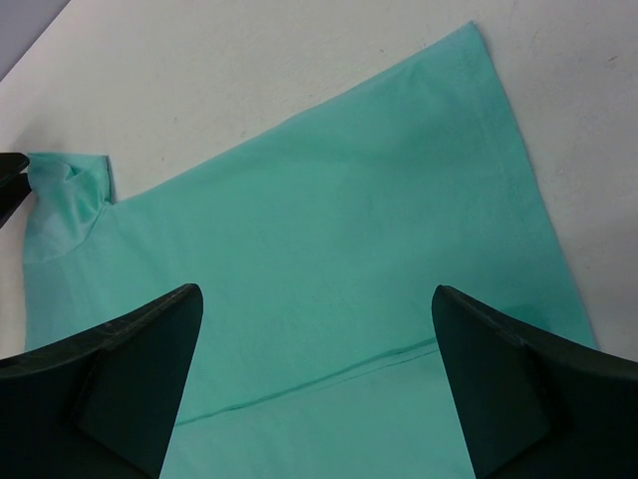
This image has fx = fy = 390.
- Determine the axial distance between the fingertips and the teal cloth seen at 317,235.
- about 10.4 cm
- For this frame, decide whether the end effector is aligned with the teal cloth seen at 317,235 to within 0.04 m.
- nope
